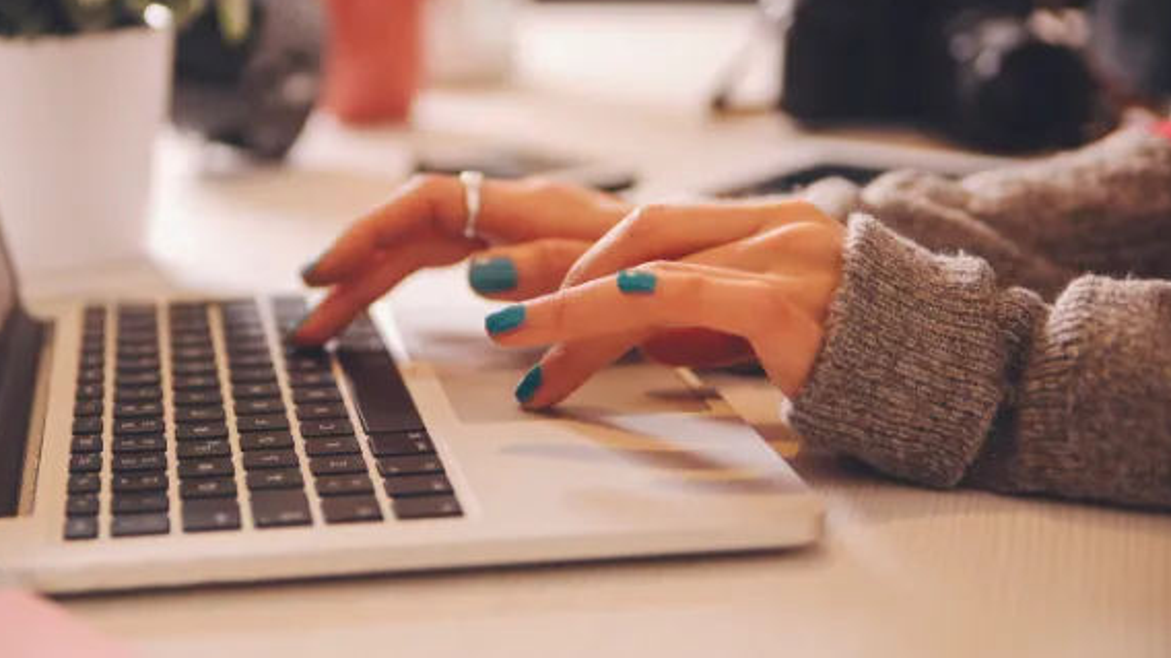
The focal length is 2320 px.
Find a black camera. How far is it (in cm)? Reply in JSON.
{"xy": [937, 42], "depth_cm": 107.9}
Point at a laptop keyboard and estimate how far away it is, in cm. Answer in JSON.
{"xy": [240, 425], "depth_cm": 69.4}
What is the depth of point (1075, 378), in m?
0.678
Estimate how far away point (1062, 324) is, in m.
0.684
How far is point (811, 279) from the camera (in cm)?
69.2
